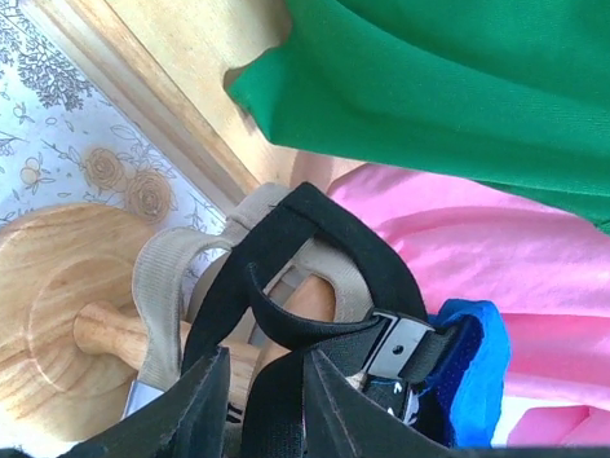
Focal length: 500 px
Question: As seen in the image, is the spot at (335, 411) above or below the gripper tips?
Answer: In the image, the spot at (335, 411) is below the gripper tips.

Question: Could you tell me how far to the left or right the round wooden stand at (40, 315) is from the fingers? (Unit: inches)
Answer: From here, 5.2 inches left.

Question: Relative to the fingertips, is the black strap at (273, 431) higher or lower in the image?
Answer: The black strap at (273, 431) is lower in the image.

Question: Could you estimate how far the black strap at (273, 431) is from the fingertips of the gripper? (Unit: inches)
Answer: Something like 1.1 inches.

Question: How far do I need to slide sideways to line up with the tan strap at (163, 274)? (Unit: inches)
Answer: 1.2 inches left, approximately.

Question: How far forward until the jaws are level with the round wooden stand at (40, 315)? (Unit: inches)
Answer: It's 3.8 inches.

